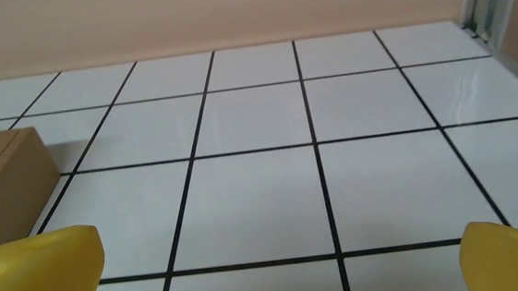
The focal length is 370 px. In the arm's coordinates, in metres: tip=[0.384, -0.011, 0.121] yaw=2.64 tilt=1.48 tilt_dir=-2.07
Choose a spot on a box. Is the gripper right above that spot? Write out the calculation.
Box: pixel (17, 169)
Where the gripper would land: below the image
Offset right in the image ≈ -0.186 m
Offset up in the image ≈ 0.129 m
Image right, in the arm's axes = (cos(yaw), sin(yaw)) = (cos(2.64), sin(2.64)) = (-0.877, 0.481)
Image up, in the arm's axes = (-sin(yaw), cos(yaw)) = (-0.481, -0.877)
Move = offset right · image right + offset up · image up = -0.186 · (-0.877, 0.481) + 0.129 · (-0.481, -0.877) = (0.101, -0.203) m
Goal = tip + move = (0.384, -0.011) + (0.101, -0.203) = (0.485, -0.214) m
Length of the move = √(0.101² + (-0.203)²) = 0.227 m
Lined up (within 0.02 m)? 0.227 ≥ 0.02, so no
